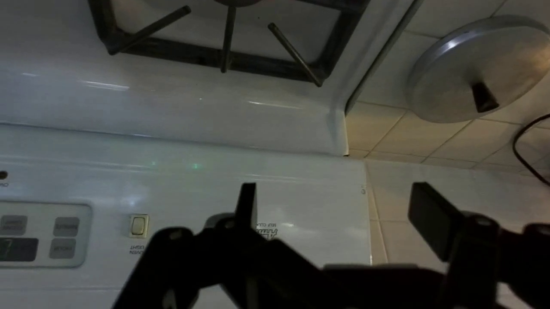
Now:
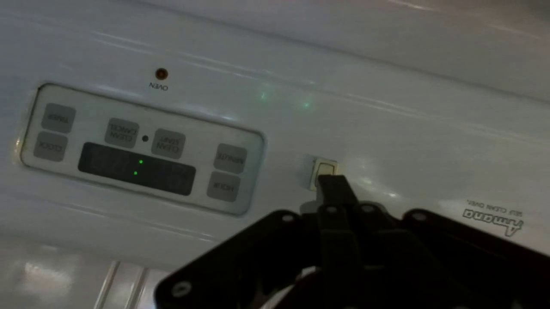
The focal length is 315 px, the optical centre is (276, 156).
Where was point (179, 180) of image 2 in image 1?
[25, 250]
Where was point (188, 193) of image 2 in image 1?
[33, 259]
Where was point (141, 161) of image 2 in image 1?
out of view
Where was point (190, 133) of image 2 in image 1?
[31, 214]
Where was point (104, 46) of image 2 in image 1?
out of view
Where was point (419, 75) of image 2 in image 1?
[200, 147]
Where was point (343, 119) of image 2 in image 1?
[150, 184]
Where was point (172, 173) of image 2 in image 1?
[18, 246]
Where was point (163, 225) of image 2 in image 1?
[14, 288]
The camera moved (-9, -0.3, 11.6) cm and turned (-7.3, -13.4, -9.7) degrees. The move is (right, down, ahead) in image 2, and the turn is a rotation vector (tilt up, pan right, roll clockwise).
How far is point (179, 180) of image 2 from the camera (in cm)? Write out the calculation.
In image 1: (25, 250)
Lens distortion: small
Corrected for the turn = (25, 250) rotated by (7.3, 13.4, 9.7) degrees = (125, 167)
Shift in x = 125 - 179 = -54 px
Pixels from centre = 125 - 276 = -151 px
Depth = (focal length * move right - pixels from centre * move ahead) / shift = (315 * (-9) - (-151) * 11.6) / (-54) = (-2835 - (-1751.6)) / (-54) = -1083.4 / (-54) = 20.1 cm
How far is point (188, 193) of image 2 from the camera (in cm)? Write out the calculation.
In image 1: (33, 259)
Lens distortion: small
Corrected for the turn = (33, 259) rotated by (7.3, 13.4, 9.7) degrees = (130, 176)
Shift in x = 130 - 188 = -58 px
Pixels from centre = 130 - 276 = -146 px
Depth = (focal length * move right - pixels from centre * move ahead) / shift = (315 * (-9) - (-146) * 11.6) / (-58) = (-2835 - (-1693.6)) / (-58) = -1141.4 / (-58) = 19.7 cm
